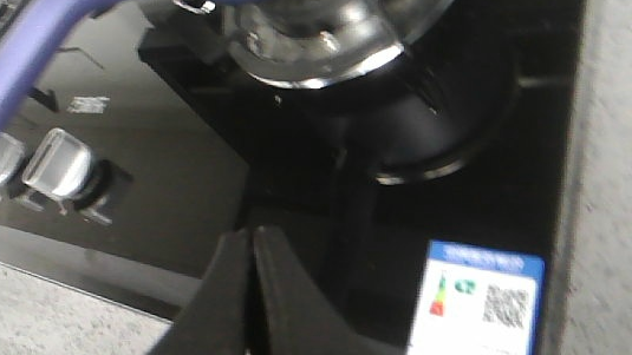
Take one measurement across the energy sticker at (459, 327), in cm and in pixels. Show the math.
Actual size ≈ 4.7 cm
Edge pixels: (412, 320), (534, 340)
Size in the image = √((534 − 412)² + (340 − 320)²) = 124 px
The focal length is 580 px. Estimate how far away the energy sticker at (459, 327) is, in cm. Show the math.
Distance from the camera = focal length × actual size ÷ size in the image = 580 × 4.7 ÷ 124 = 22.0 cm
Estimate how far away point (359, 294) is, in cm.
26.7
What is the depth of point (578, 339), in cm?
21.1
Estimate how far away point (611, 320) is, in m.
0.209
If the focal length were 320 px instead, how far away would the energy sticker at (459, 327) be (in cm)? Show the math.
Distance from the camera = focal length × actual size ÷ size in the image = 320 × 4.7 ÷ 124 = 12.1 cm
